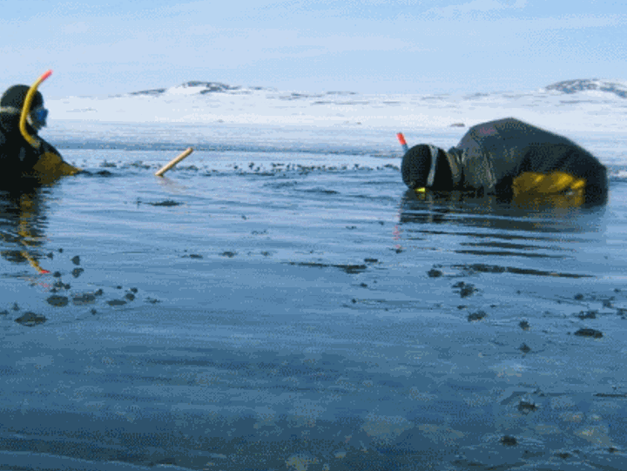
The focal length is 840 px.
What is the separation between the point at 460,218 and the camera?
9.54 m

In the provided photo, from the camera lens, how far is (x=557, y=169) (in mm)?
11699

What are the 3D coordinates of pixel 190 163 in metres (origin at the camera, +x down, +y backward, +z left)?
(-1.54, -17.63, 2.62)

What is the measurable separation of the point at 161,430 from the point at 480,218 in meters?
7.15

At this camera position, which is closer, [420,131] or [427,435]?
[427,435]

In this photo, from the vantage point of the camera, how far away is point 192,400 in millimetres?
3167

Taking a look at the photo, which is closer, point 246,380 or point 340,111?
point 246,380

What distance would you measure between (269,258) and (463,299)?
5.97 feet

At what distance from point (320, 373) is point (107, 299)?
170cm

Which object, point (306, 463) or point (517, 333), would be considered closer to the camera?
point (306, 463)

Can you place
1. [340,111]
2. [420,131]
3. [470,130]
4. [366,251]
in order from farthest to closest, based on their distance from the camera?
[340,111] → [420,131] → [470,130] → [366,251]

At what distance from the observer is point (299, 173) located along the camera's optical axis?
15.3 m

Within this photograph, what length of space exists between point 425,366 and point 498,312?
1233 mm

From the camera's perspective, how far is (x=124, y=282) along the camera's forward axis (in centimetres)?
533

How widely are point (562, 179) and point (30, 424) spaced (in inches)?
392

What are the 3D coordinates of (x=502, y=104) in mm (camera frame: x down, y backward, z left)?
(-11523, -76055, -16486)

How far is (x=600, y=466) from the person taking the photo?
2801 millimetres

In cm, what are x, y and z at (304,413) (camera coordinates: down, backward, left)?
(66, -310, 4)

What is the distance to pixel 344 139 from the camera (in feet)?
100

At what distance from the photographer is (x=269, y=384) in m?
3.41

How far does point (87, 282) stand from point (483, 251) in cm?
345

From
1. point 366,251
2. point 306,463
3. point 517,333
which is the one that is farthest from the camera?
point 366,251

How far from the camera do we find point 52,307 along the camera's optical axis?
4504mm
